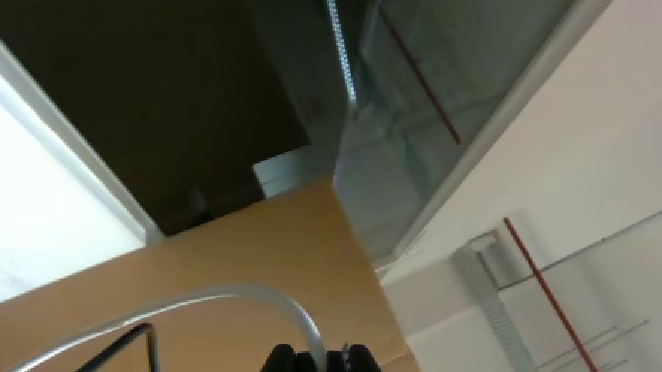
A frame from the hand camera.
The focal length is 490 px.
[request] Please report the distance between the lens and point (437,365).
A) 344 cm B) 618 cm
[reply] A)
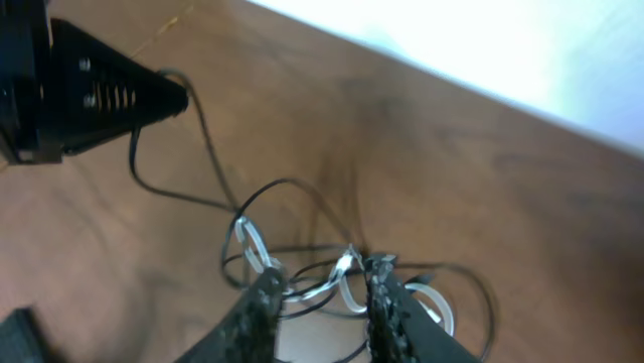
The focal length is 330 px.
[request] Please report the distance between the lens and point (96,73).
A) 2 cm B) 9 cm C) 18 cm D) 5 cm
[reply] C)
